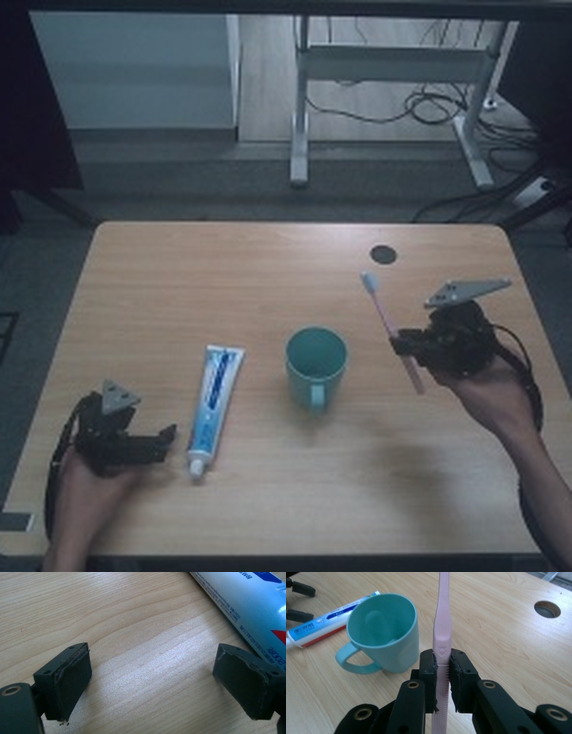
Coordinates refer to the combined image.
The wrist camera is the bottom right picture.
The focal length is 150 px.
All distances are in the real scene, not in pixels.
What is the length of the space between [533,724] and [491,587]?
0.36 m

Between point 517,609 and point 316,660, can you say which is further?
point 517,609

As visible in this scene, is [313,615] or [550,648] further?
[313,615]

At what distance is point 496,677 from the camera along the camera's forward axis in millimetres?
239

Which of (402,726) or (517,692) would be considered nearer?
(402,726)

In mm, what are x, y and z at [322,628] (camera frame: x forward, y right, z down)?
(273, -200, -46)

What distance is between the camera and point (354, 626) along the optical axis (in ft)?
0.62

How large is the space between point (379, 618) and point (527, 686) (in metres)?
0.26

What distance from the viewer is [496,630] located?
283 mm

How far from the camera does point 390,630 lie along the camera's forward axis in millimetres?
255

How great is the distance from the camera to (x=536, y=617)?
0.29 m

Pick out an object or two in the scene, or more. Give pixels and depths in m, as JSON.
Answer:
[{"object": "blue-and-white toothpaste tube", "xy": [326, 622], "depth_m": 0.275}, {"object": "teal mug", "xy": [382, 630], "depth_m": 0.246}, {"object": "pink toothbrush", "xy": [441, 629], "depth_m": 0.096}]

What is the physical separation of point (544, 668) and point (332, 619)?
389 mm

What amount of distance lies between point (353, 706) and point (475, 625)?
0.26m

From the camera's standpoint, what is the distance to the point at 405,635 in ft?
0.54

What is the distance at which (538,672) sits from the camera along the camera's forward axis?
0.24 metres

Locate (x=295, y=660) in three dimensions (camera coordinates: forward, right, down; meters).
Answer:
(0.274, -0.250, 0.014)

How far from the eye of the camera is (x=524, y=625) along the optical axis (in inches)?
11.24
